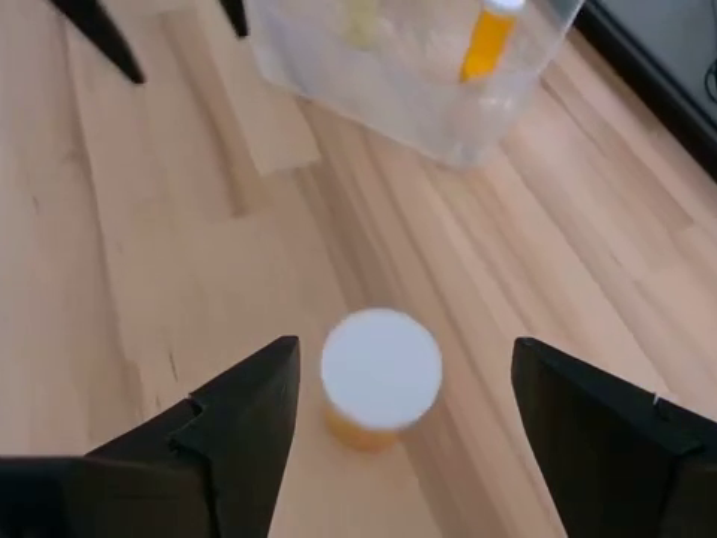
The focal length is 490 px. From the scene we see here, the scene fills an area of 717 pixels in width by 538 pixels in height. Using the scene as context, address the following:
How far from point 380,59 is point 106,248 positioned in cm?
18.5

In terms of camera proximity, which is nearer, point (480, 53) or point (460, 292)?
point (460, 292)

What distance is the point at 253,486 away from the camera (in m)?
0.074

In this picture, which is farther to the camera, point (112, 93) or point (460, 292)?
point (112, 93)

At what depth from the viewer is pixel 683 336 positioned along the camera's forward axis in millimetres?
267

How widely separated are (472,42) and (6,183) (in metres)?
0.305

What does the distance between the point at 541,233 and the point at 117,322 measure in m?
0.244

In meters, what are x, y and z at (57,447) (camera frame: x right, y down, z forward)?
(-0.133, 0.079, 0.214)

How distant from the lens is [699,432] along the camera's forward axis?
0.203 feet

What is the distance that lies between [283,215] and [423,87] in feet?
0.357

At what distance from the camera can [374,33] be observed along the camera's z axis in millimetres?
375

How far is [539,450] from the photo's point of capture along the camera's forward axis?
3.61 inches

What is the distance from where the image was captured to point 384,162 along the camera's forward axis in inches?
12.30

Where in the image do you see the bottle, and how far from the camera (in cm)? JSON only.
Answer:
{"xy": [380, 377], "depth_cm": 17.5}

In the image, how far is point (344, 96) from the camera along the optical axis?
1.040 feet

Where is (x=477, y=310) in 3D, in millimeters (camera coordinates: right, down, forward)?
(65, 23, 265)

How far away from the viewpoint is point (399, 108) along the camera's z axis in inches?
11.71

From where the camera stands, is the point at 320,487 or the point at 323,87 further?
the point at 323,87
